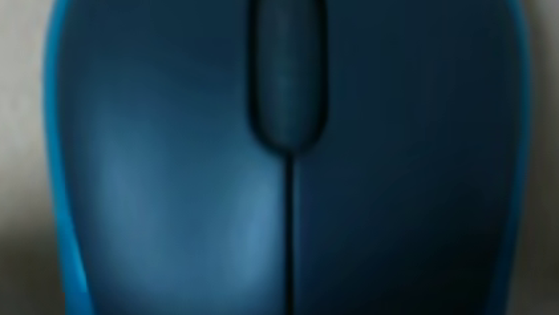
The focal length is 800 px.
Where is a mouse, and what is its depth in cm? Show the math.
Position in the image: (286, 71)
Opposite edges: (47, 140), (529, 140)
Span in pixels = 529 - 47 = 482 px
Physical span ~ 6.1 cm
Depth = focal length * physical span / span in pixels = 800 * 6.1 / 482 = 10.1 cm
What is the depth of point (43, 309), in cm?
12.8
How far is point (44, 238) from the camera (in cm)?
12.4
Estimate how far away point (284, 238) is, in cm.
9.5
